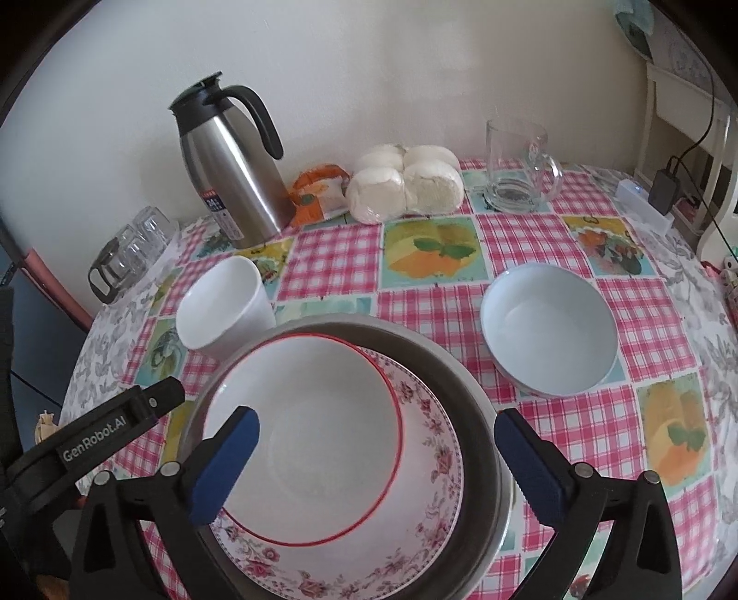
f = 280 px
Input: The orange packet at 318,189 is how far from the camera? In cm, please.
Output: Roughly 36.9 centimeters.
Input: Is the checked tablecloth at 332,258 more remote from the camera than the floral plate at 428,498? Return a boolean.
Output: True
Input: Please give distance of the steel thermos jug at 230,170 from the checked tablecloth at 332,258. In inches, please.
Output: Roughly 7.7 inches.
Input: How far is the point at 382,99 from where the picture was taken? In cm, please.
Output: Roughly 37.6 centimeters.
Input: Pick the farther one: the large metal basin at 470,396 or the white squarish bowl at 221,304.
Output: The white squarish bowl.
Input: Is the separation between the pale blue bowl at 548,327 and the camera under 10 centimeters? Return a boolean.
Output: False
